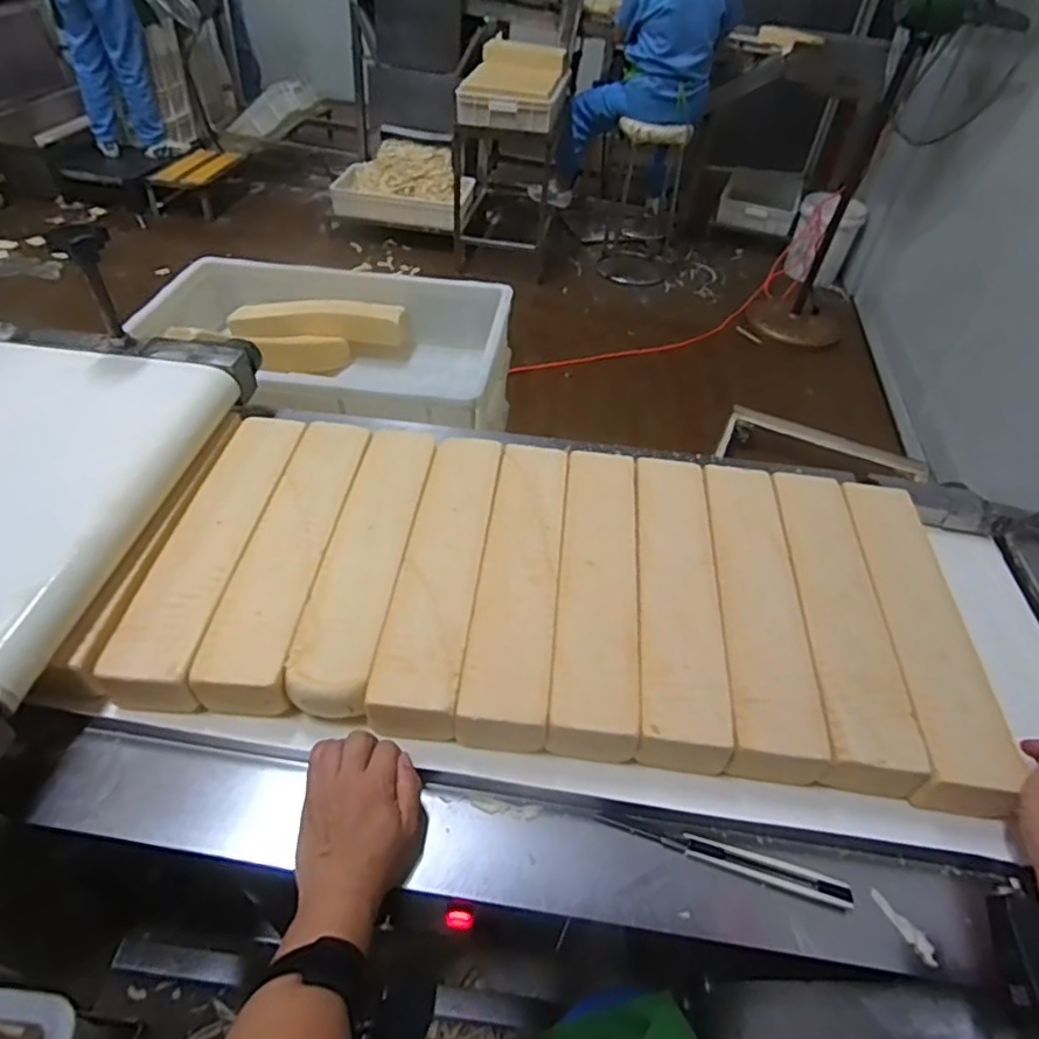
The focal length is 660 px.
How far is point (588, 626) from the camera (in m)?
0.652
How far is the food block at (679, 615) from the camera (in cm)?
67.5
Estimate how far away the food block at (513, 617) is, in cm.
67.1
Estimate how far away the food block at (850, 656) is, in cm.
67.1
